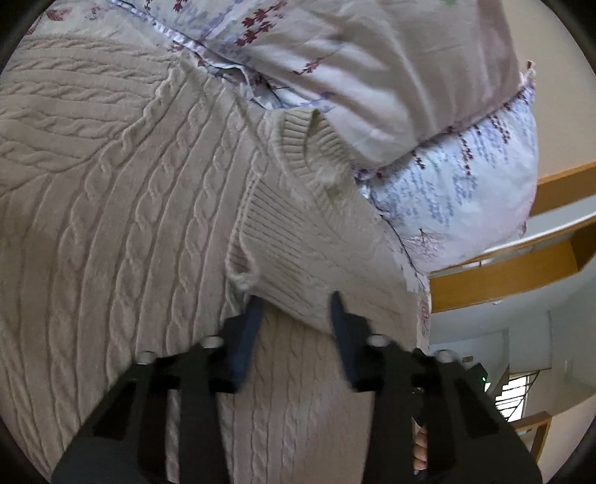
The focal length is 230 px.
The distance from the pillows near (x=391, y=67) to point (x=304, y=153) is 11 cm.
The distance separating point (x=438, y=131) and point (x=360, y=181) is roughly 13 cm.
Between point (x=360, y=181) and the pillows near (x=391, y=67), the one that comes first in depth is the pillows near (x=391, y=67).
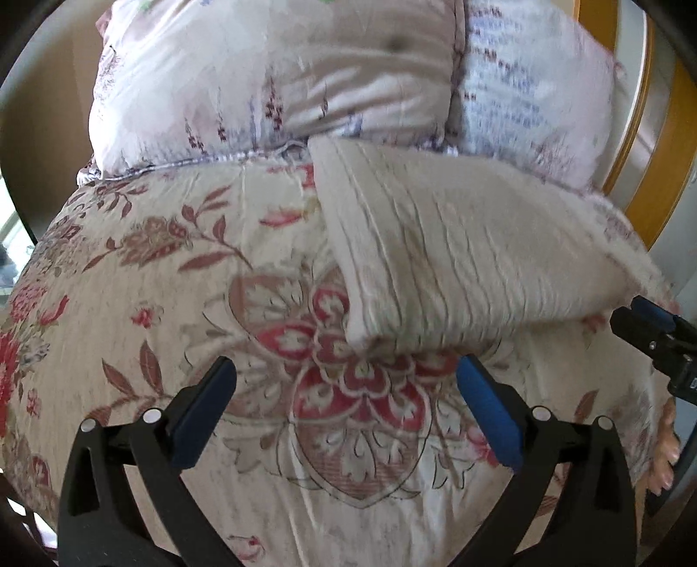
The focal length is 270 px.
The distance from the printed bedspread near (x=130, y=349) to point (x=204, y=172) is 23 cm.
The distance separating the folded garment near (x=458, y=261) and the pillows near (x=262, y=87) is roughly 26 cm.
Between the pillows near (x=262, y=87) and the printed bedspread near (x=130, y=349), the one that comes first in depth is the printed bedspread.
